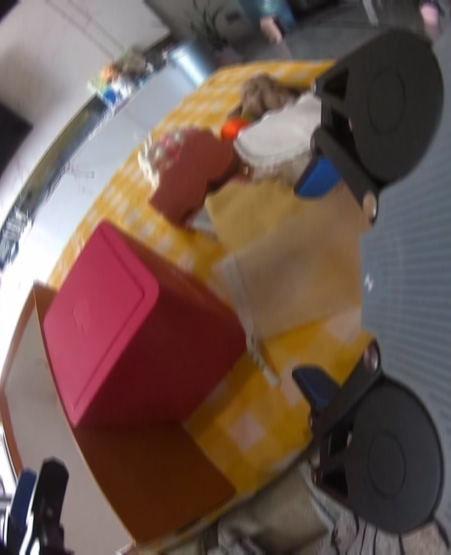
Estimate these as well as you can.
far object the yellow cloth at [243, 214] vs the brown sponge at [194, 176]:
brown sponge
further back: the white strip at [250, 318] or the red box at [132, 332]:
white strip
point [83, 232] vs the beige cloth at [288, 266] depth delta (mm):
250
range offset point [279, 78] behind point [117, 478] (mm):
237
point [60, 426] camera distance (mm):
246
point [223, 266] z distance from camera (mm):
245
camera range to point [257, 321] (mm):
218
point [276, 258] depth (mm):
220
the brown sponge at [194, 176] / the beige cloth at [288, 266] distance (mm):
152
